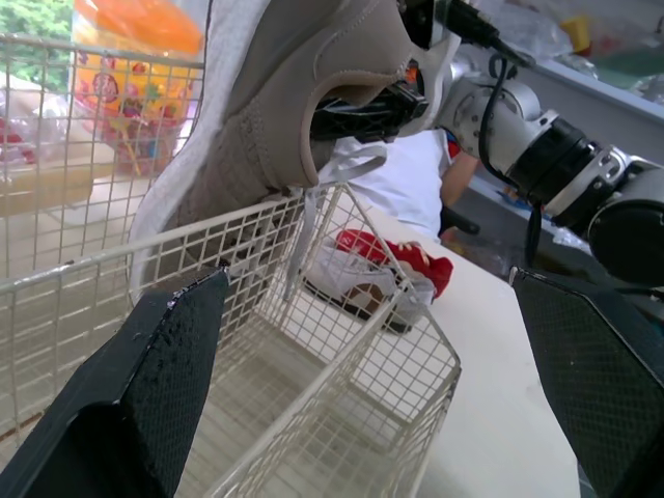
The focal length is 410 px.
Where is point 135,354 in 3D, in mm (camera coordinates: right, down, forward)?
(-30, 16, 61)

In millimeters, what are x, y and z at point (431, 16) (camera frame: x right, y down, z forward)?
(58, -142, 247)

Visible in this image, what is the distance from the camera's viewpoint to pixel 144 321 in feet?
0.222

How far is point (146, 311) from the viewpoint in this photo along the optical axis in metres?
0.070

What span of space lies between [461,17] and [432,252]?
0.442 m

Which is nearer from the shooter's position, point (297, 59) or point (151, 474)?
point (151, 474)

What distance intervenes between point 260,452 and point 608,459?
0.118 metres

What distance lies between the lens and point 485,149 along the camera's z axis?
31.2cm

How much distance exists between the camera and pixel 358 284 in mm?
435

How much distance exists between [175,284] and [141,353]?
0.019 metres

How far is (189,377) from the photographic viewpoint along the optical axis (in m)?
0.076

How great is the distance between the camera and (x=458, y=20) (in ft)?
0.835

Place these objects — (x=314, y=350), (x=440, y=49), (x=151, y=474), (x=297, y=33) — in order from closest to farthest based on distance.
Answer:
(x=151, y=474) < (x=297, y=33) < (x=440, y=49) < (x=314, y=350)

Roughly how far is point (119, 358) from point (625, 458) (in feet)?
0.257

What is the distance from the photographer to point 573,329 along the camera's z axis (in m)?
0.075

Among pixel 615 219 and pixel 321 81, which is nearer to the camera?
pixel 321 81

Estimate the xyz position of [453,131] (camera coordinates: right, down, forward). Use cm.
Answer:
(9.4, -9.5, 32.7)

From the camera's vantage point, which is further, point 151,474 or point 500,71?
point 500,71

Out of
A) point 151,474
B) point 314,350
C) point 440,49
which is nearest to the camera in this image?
point 151,474

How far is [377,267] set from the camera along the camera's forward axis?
44.5cm

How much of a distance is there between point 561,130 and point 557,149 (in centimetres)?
1.4

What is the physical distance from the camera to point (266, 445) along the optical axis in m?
0.154

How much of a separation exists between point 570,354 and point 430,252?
593 millimetres
